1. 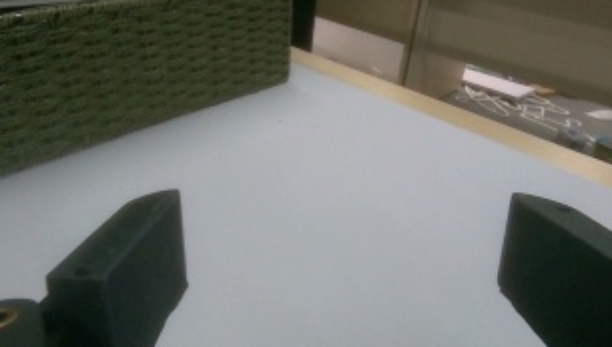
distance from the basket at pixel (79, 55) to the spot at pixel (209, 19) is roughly 132 millimetres
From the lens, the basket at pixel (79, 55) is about 355 millimetres away.
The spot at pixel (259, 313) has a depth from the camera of 255 millimetres.
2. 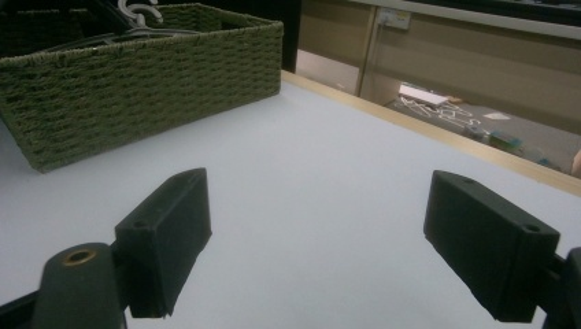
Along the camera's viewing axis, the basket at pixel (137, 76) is 355 millimetres out.
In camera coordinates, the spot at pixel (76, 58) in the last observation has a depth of 304 millimetres.
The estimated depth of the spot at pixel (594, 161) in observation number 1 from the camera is 477 millimetres.
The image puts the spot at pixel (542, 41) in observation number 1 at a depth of 1538 millimetres.
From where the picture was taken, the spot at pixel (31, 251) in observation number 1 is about 283 millimetres away.
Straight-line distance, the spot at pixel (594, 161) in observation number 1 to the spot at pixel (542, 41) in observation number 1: 1261 millimetres.
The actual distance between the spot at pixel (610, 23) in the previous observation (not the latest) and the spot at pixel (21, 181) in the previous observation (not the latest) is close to 1647 millimetres.
